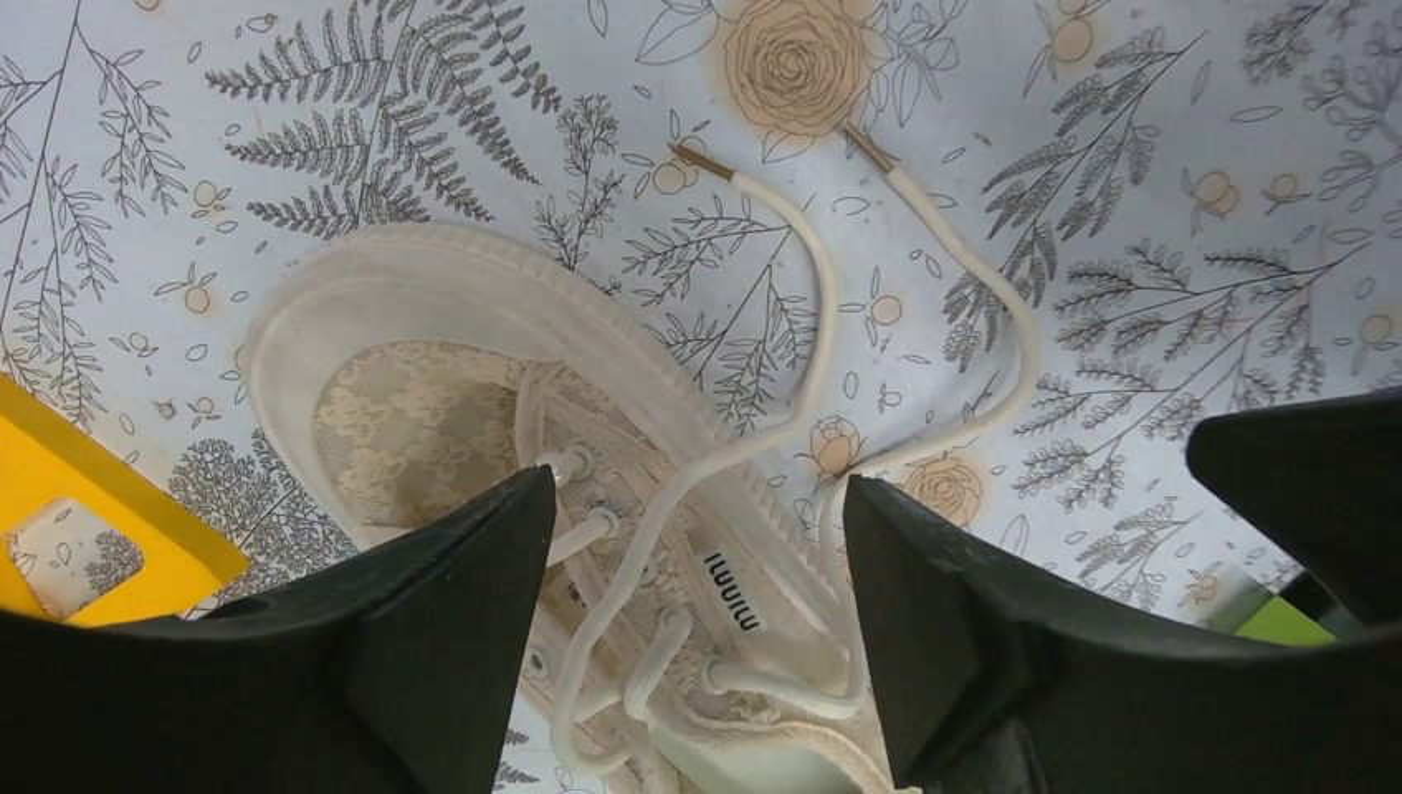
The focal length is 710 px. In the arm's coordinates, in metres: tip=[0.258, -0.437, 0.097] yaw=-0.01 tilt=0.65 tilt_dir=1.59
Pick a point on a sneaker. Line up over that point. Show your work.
Sneaker: at (450, 364)
Going straight down, the gripper lands at: (701, 427)
Gap right in the picture ≈ -0.063 m
Gap up in the picture ≈ 0.021 m
Picture right, in the arm's axes = (cos(yaw), sin(yaw)) = (cos(-0.01), sin(-0.01)) = (1.000, -0.010)
Picture up, in the arm's axes = (-sin(yaw), cos(yaw)) = (0.010, 1.000)
Move = gap right × picture right + gap up × picture up = -0.063 × (1.000, -0.010) + 0.021 × (0.010, 1.000) = (-0.063, 0.022) m
New position = tip + move = (0.258, -0.437) + (-0.063, 0.022) = (0.195, -0.415) m
Length of the move = √((-0.063)² + 0.022²) = 0.067 m
Lined up before moving (within 0.02 m)? 0.067 ≥ 0.02, so no
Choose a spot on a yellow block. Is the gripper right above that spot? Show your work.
Yellow block: at (55, 463)
Going straight down, the gripper lands at: (701, 427)
Gap right in the picture ≈ -0.211 m
Gap up in the picture ≈ -0.018 m
Picture right, in the arm's axes = (cos(yaw), sin(yaw)) = (cos(-0.01), sin(-0.01)) = (1.000, -0.010)
Picture up, in the arm's axes = (-sin(yaw), cos(yaw)) = (0.010, 1.000)
Move = gap right × picture right + gap up × picture up = -0.211 × (1.000, -0.010) + (-0.018) × (0.010, 1.000) = (-0.211, -0.016) m
New position = tip + move = (0.258, -0.437) + (-0.211, -0.016) = (0.047, -0.453) m
Length of the move = √((-0.211)² + (-0.016)²) = 0.212 m
Lined up (within 0.02 m)? 0.212 ≥ 0.02, so no
